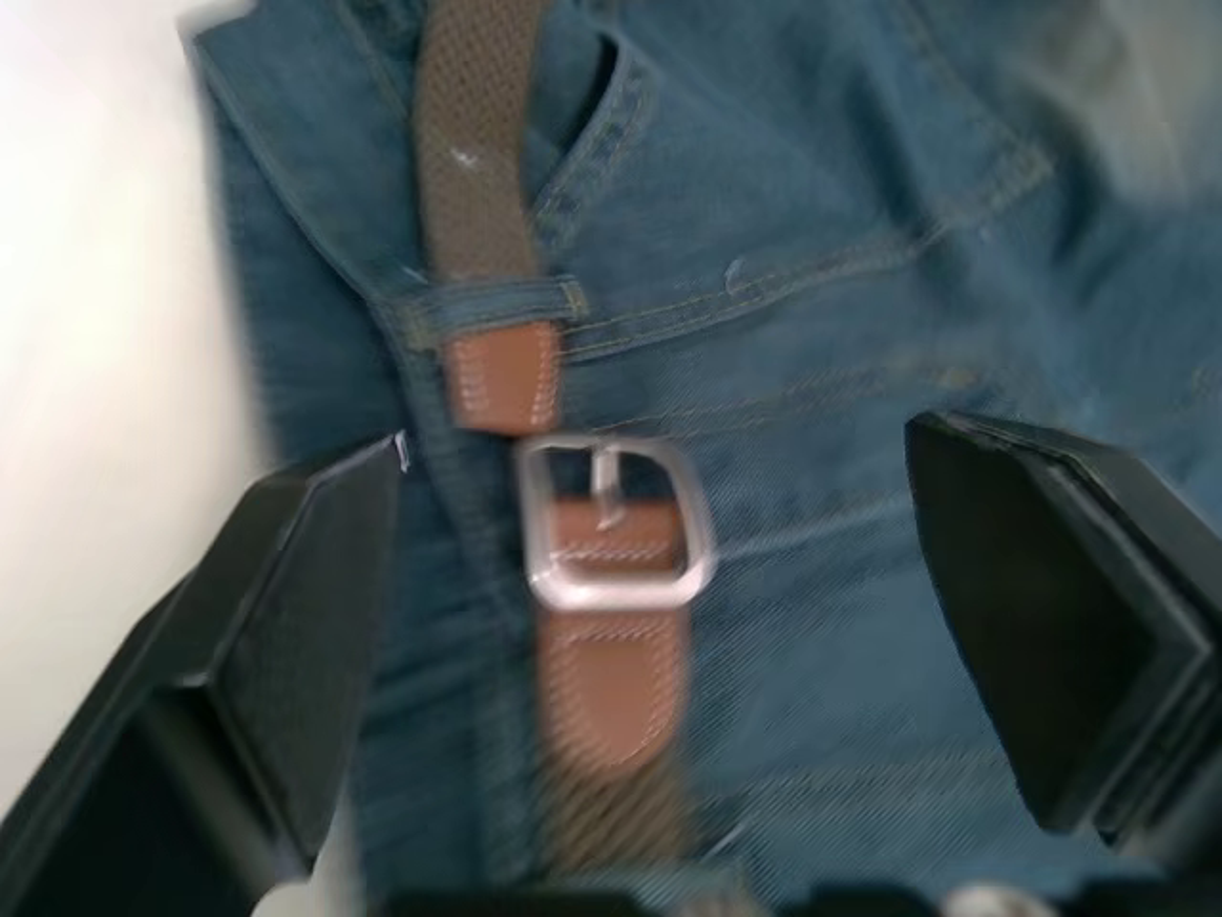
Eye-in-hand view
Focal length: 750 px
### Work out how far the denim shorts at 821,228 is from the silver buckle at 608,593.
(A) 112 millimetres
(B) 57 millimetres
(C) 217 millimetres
A

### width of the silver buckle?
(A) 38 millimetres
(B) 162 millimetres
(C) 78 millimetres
A

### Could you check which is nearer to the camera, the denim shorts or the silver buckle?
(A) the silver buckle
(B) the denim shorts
A

